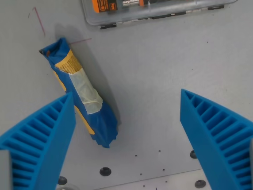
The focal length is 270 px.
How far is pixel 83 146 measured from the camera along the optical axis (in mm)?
390

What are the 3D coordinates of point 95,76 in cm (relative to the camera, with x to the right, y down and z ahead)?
(-4.3, -2.7, 34.3)

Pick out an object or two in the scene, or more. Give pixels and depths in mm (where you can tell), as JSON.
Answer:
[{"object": "clear plastic case", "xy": [160, 3]}, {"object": "blue bag", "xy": [80, 95], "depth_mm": 316}, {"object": "grey table", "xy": [164, 73], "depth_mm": 343}]

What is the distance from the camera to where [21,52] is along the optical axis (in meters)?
0.326

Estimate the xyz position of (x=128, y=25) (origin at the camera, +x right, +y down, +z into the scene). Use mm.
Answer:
(3, -89, 316)

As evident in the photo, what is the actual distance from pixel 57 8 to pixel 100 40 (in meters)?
0.063

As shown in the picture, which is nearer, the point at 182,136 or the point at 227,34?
the point at 227,34

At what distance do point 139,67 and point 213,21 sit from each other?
0.110 m

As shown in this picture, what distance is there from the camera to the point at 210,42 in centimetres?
32.6

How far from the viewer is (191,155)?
1.310 feet

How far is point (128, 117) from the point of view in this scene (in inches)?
14.59

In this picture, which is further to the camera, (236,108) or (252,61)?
(236,108)

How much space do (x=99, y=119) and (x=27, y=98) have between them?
0.107m

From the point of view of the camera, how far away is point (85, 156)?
1.303ft

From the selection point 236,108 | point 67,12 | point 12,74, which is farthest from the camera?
point 236,108

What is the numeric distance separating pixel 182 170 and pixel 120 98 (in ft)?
0.540

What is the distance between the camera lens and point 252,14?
31.3 cm

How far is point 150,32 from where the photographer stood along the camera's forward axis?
32.0 cm
